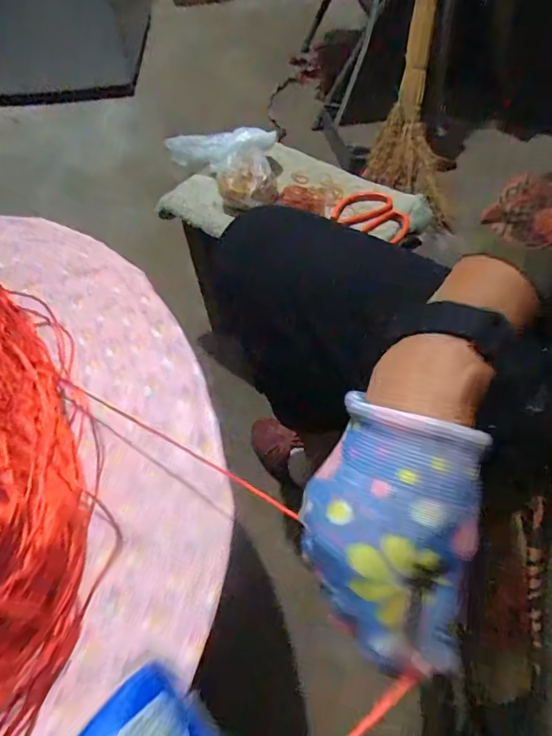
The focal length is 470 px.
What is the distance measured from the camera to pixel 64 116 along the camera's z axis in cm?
142.9

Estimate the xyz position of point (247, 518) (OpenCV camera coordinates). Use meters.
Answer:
(-0.049, 0.256, 0.804)

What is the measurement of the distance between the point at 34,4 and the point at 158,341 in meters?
1.299

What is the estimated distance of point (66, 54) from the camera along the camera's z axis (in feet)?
4.390

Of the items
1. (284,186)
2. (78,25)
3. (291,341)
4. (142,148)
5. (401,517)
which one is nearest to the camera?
(401,517)

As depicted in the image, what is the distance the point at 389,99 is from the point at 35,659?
1.273 m

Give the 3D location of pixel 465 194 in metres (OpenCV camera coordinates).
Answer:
(0.441, -0.404, 1.101)

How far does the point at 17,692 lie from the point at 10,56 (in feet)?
5.194

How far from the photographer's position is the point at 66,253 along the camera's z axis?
54.9 cm

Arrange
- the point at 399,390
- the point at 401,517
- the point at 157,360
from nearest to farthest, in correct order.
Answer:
the point at 401,517 → the point at 399,390 → the point at 157,360

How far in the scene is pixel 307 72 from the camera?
4.596 feet

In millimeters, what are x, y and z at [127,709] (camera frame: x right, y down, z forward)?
(-53, 122, 168)

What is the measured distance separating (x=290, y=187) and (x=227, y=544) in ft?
1.700

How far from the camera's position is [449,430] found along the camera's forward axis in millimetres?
223

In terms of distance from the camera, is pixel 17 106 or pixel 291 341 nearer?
pixel 291 341

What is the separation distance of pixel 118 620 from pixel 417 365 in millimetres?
282

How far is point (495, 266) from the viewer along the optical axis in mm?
275

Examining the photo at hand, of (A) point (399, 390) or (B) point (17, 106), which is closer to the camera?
(A) point (399, 390)

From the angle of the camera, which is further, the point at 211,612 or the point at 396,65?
the point at 396,65

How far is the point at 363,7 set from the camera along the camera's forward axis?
1.393m

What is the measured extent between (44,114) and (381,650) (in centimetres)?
164.4

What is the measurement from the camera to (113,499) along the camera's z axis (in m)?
0.385

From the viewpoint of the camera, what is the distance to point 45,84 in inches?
54.05
